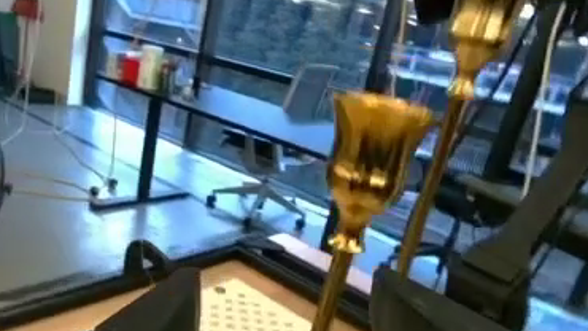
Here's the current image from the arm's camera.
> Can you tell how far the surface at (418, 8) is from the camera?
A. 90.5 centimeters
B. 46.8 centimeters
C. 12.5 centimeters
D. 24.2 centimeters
B.
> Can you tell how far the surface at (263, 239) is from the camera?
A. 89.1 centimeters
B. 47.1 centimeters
A.
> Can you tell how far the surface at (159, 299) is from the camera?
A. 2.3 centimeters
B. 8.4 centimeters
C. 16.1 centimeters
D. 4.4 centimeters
B.
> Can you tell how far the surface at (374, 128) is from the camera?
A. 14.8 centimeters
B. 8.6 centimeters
A.
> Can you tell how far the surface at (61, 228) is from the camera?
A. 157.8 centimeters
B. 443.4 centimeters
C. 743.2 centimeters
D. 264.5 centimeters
D.
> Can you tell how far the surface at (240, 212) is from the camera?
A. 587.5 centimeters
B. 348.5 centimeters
B.
